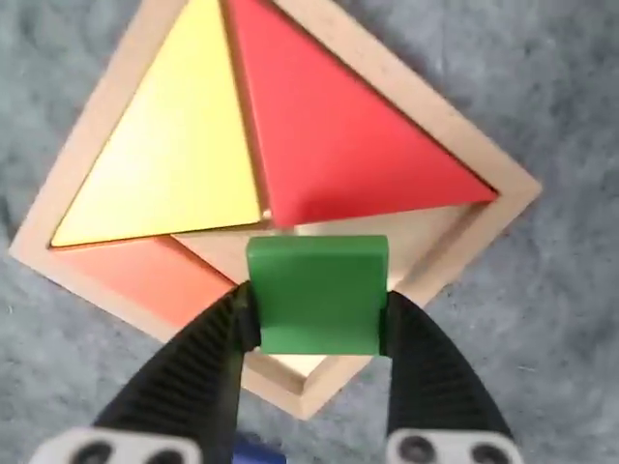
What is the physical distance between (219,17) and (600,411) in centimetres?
20.5

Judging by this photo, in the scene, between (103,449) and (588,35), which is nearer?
(103,449)

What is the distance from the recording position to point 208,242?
5.69 inches

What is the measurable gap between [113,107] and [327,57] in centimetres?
6.3

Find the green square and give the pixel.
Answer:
(318, 291)

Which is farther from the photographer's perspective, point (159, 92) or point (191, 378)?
point (159, 92)

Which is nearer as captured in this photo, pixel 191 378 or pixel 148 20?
pixel 191 378

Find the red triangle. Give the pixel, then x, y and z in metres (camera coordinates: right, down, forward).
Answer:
(338, 127), at (0.010, -0.029, 0.129)

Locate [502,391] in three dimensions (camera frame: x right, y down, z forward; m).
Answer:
(0.080, 0.067, 0.178)

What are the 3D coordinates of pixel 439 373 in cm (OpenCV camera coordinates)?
(2.9, 3.1, 9.3)

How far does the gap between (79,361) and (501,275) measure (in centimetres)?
16.4

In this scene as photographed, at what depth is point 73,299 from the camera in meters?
0.163

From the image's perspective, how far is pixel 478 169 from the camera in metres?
0.135

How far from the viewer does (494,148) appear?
13.2cm

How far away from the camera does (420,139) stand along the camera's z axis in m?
0.130

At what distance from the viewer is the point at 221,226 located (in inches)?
5.60

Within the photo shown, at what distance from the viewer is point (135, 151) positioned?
13.3 centimetres

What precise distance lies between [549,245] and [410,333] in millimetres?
77

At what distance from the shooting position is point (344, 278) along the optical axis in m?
0.119
